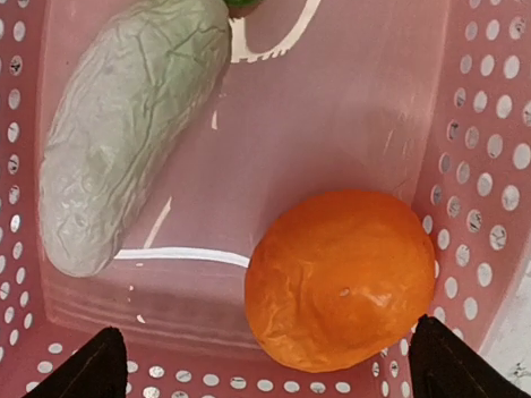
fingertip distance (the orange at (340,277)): 0.052 m
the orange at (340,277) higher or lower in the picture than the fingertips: higher
